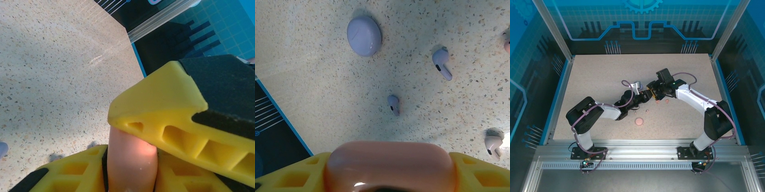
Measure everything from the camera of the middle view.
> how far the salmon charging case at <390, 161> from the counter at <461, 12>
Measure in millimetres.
146 millimetres.
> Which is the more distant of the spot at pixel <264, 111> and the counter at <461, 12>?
The spot at pixel <264, 111>.
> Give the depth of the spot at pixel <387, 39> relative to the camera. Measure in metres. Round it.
0.22 metres.
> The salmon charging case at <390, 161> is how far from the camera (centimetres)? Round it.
7 centimetres.
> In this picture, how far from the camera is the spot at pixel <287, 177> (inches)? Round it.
3 inches.
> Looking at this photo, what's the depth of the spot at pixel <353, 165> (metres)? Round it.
0.07 metres.
